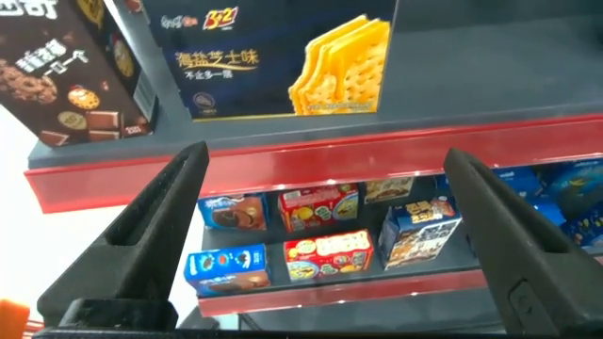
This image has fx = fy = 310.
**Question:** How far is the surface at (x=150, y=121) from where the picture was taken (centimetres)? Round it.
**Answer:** Roughly 24 cm from the viewpoint.

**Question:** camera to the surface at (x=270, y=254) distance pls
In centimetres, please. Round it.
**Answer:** 59 cm.

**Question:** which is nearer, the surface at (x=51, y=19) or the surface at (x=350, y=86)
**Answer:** The closer one is the surface at (x=51, y=19).

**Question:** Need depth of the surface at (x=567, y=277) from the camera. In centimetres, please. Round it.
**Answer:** Close to 7 cm.

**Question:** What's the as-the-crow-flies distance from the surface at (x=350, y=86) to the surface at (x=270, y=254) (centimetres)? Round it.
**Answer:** ~43 cm

